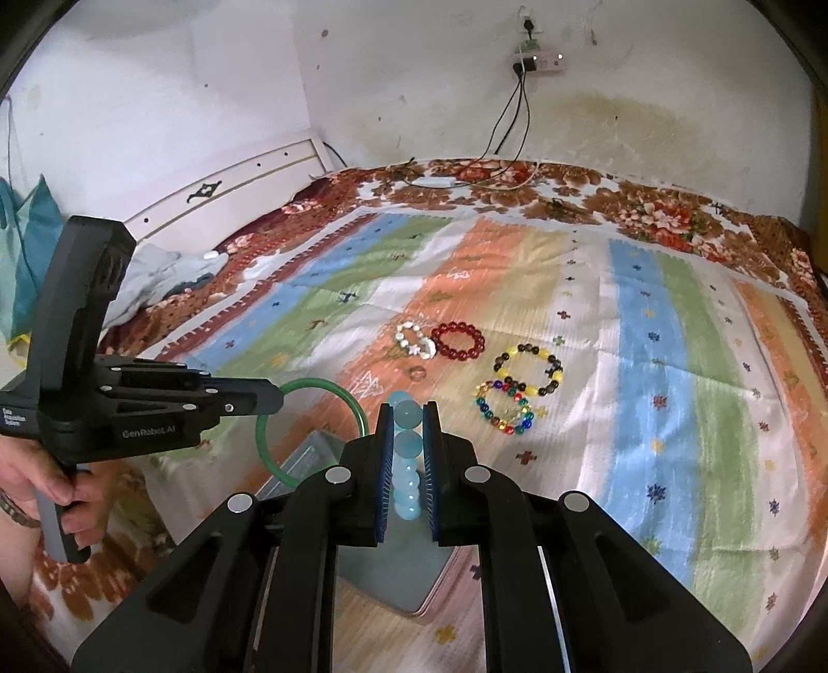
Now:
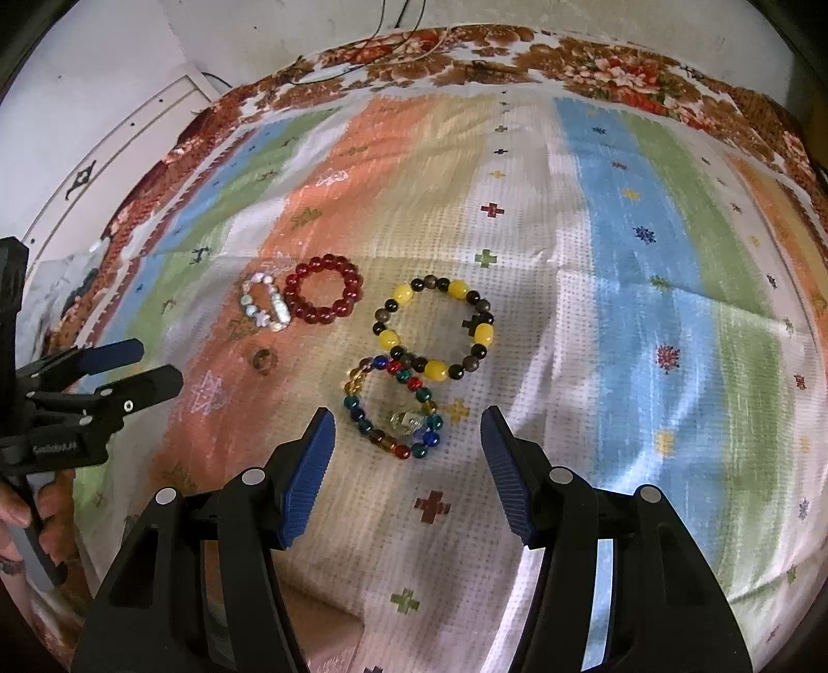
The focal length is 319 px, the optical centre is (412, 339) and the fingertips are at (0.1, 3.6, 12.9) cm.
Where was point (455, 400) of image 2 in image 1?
[540, 406]
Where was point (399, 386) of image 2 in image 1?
[508, 397]
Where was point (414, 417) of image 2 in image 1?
[517, 412]
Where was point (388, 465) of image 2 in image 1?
[500, 436]
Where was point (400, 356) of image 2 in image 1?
[510, 382]
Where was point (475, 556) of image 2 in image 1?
[551, 482]
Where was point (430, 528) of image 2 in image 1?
[525, 468]
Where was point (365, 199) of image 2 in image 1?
[482, 294]
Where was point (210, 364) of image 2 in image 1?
[369, 368]
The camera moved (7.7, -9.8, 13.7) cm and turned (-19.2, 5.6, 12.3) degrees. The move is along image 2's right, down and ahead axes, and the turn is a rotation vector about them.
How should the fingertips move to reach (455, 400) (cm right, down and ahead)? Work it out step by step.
Same point in image 1: (540, 406)
Lens distortion: small
With the camera's turn undone = (540, 406) rotated by (19.2, -5.6, -12.3) degrees = (505, 274)
Parallax in y = 274 - 400 = -126 px
Pixels from centre = 274 - 339 = -65 px
Depth = (focal length × move down - pixels from centre × move ahead) / parallax = (319 × (-9.8) - (-65) × 13.7) / (-126) = (-3126.2 - (-890.5)) / (-126) = -2235.7 / (-126) = 17.7 cm
Right of the camera = (x - centre x) × depth / focal length = (455 - 412) × 17.7 / 319 = 2.4 cm
Down from the camera = (y - centre y) × depth / focal length = (400 - 339) × 17.7 / 319 = 3.4 cm
From the fingertips = (right, down, depth) - fingertips = (2.4, 3.4, 17.7) - (0.1, 3.6, 12.9) = (2.3, -0.2, 4.8) cm
If I closed now, would that point be between the fingertips? no
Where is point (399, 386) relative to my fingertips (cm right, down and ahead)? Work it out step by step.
Same point in image 1: (508, 397)
Lens distortion: small
With the camera's turn undone = (508, 397) rotated by (19.2, -5.6, -12.3) degrees = (474, 272)
Parallax in y = 272 - 386 = -114 px
Pixels from centre = 272 - 339 = -67 px
Depth = (focal length × move down - pixels from centre × move ahead) / parallax = (319 × (-9.8) - (-67) × 13.7) / (-114) = (-3126.2 - (-917.9)) / (-114) = -2208.3 / (-114) = 19.4 cm
Right of the camera = (x - centre x) × depth / focal length = (399 - 412) × 19.4 / 319 = -0.8 cm
Down from the camera = (y - centre y) × depth / focal length = (386 - 339) × 19.4 / 319 = 2.9 cm
From the fingertips = (right, down, depth) - fingertips = (-0.8, 2.9, 19.4) - (0.1, 3.6, 12.9) = (-0.9, -0.7, 6.5) cm
If I closed now, would that point be between the fingertips? no
